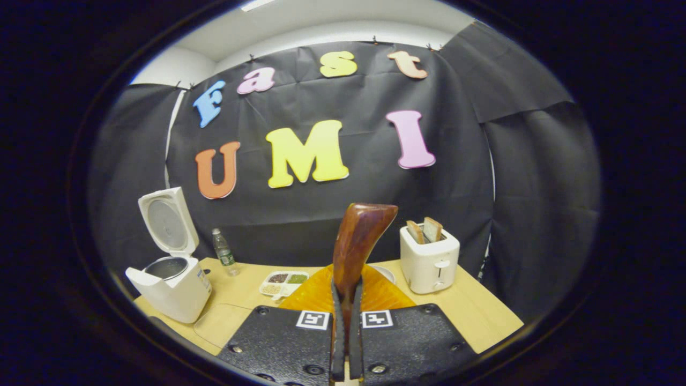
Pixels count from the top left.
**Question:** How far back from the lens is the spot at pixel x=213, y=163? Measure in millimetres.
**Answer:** Roughly 653 mm.

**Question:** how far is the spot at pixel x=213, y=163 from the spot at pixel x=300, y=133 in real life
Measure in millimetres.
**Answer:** Just about 483 mm.

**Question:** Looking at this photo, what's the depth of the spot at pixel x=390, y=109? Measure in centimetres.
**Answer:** Roughly 66.4 cm from the viewpoint.

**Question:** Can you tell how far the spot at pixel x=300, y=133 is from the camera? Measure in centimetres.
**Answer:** About 70.0 cm.

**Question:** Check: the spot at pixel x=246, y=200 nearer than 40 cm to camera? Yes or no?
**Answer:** no

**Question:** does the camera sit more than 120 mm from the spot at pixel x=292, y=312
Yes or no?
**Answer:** no

